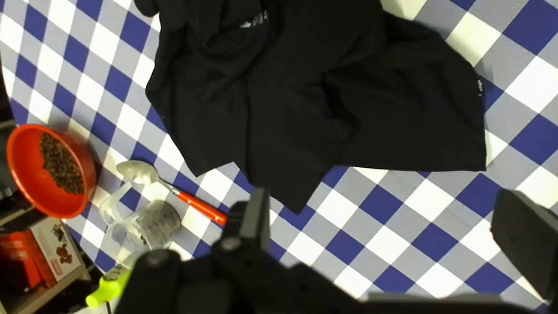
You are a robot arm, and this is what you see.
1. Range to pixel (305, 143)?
Around 51.5 centimetres.
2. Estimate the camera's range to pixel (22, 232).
I'd estimate 186.8 centimetres.
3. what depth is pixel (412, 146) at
47.0 centimetres, roughly.
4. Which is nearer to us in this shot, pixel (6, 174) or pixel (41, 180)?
The nearer one is pixel (41, 180).
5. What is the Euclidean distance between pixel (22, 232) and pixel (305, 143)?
Best guess: 181.6 centimetres.
